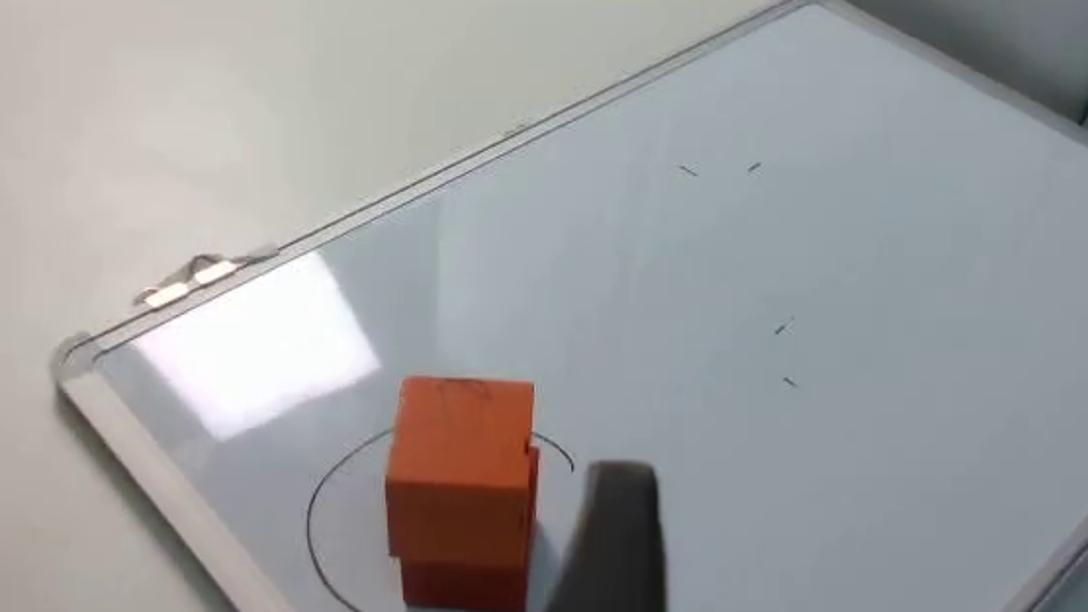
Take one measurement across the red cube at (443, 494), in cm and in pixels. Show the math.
True size ~ 5.2 cm
Opposite edges: (387, 491), (535, 499)
Size in the image = sqrt((535 - 387)**2 + (499 - 491)**2) = 148 px
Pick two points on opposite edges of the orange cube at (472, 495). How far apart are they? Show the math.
True size ~ 5.2 cm
Opposite edges: (387, 490), (535, 499)
Size in the image = sqrt((535 - 387)**2 + (499 - 490)**2) = 148 px
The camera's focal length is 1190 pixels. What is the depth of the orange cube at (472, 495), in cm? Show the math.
Depth = focal length * true size / size in the image = 1190 * 5.2 / 148 = 41.8 cm
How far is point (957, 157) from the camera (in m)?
0.75
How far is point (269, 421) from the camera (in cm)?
55.0
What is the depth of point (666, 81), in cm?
78.5
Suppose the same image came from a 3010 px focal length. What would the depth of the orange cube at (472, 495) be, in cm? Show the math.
Depth = focal length * true size / size in the image = 3010 * 5.2 / 148 = 105.8 cm
